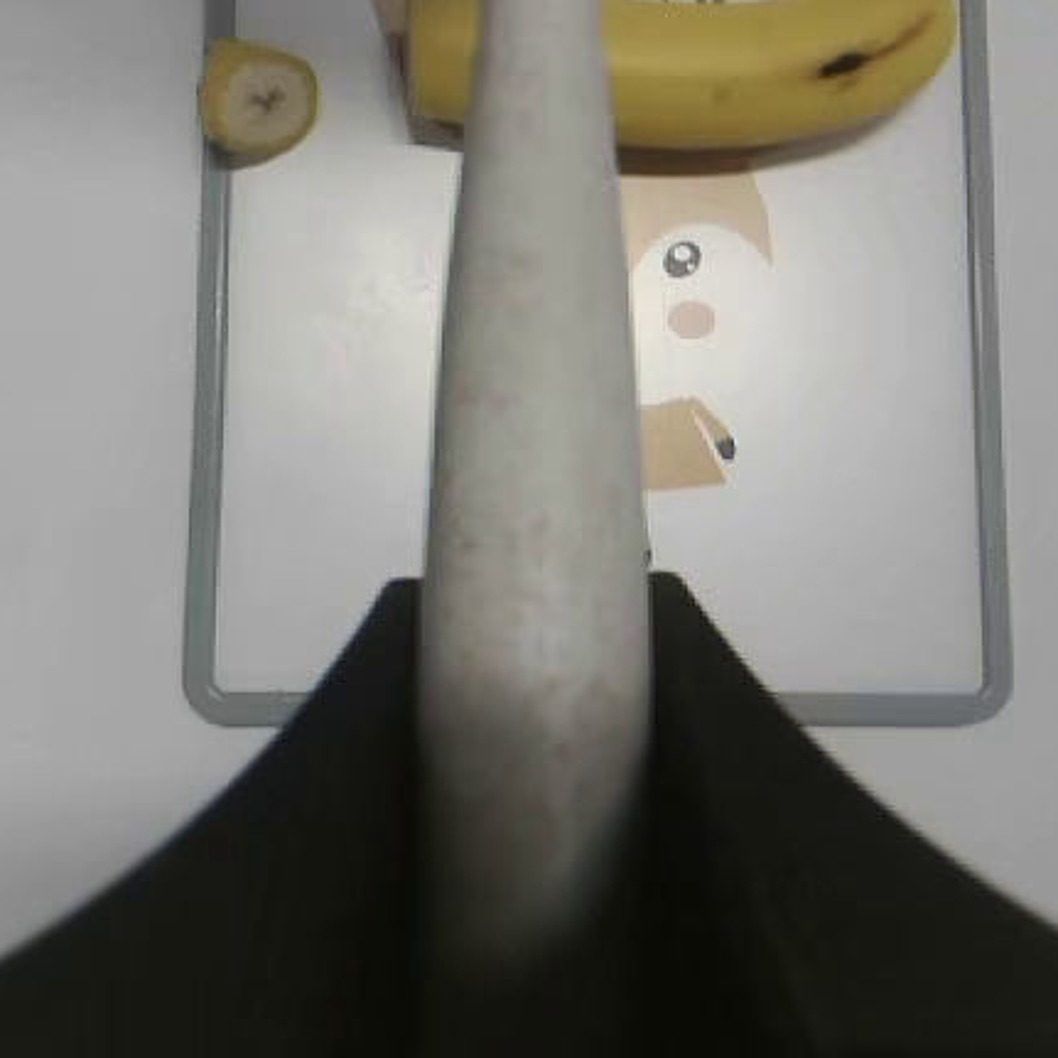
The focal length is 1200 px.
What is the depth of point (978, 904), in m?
0.067
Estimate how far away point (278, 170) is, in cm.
33.7
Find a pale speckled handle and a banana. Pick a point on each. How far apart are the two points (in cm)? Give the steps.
Pale speckled handle: at (533, 678), depth ~ 8.9 cm
Banana: at (261, 89), depth ~ 31.5 cm
Gap across the image ~ 12.9 cm
Depth gap = 31.5 - 8.9 = 22.6 cm
Total distance = sqrt(gap across the image**2 + depth gap**2) = sqrt(12.9**2 + 22.6**2) = 26.0 cm
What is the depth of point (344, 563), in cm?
32.6
